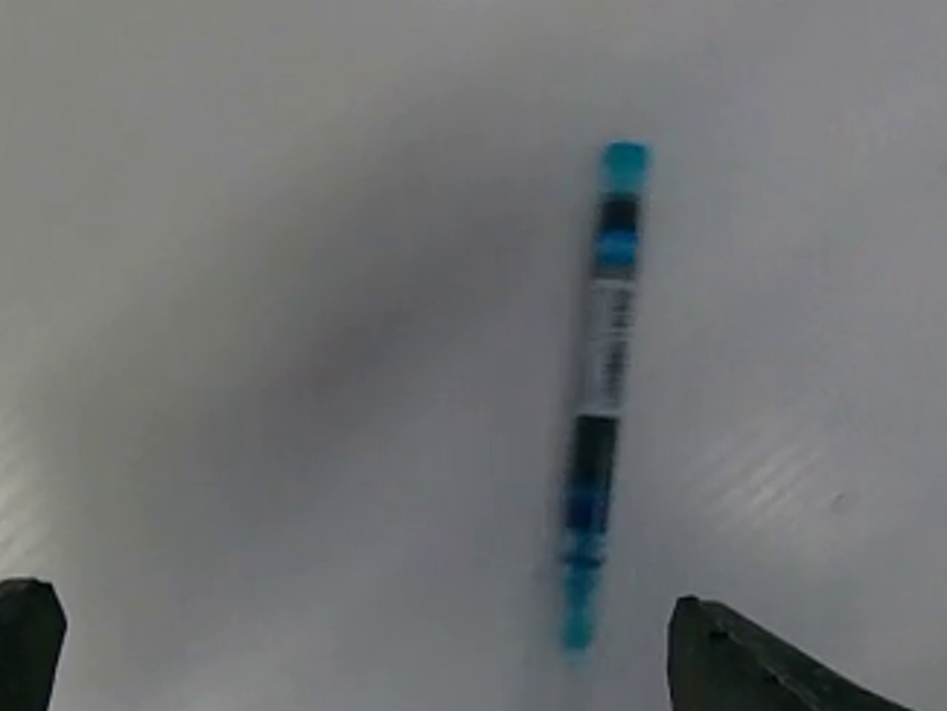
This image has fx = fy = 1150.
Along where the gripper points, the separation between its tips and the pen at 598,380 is 3.7 inches.
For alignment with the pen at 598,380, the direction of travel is right.
